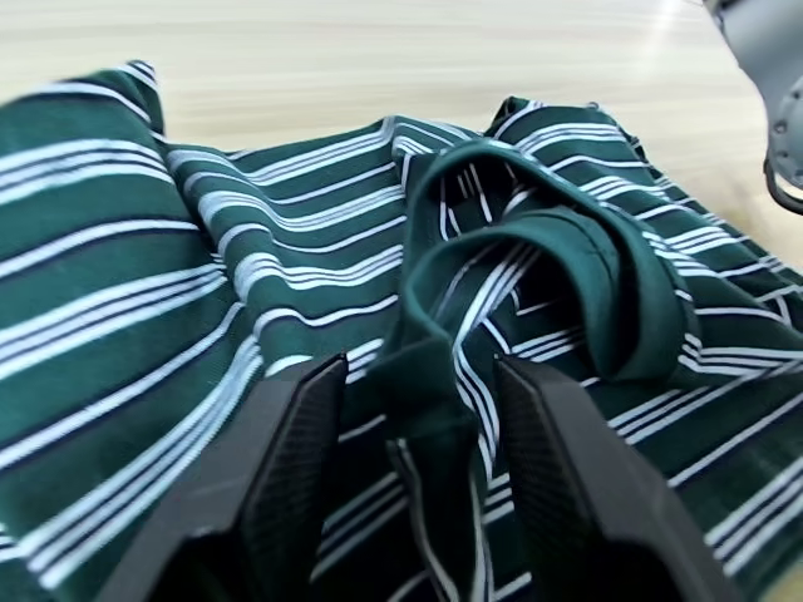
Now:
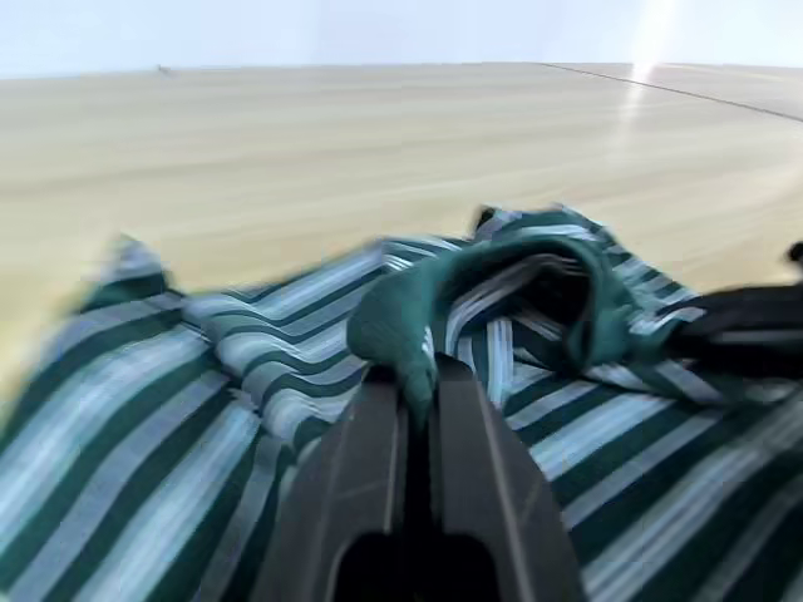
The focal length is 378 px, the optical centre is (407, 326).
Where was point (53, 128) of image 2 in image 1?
out of view
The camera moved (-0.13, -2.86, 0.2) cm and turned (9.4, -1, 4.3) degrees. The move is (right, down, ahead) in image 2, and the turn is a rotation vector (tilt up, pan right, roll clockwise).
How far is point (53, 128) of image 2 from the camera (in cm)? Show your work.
Same point in image 1: out of view, so can't triangulate
Depth by eye ≈ 33.6 cm
